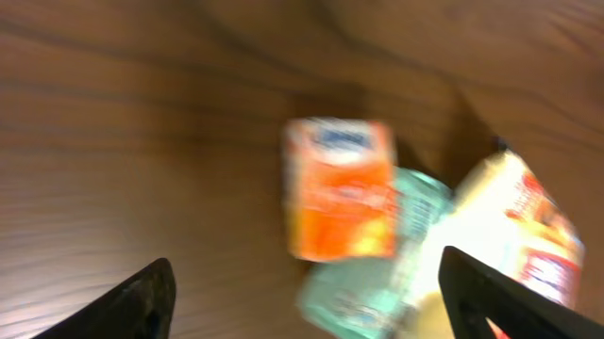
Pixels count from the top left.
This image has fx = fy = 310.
The orange packet near (341, 198) is the target; the vertical direction the teal packet near (355, 290) needs to travel in the image is up.
Direction to move the gripper sideways, away from the teal packet near (355, 290): left.
The sideways direction that takes the gripper toward the orange packet near (341, 198) is right.
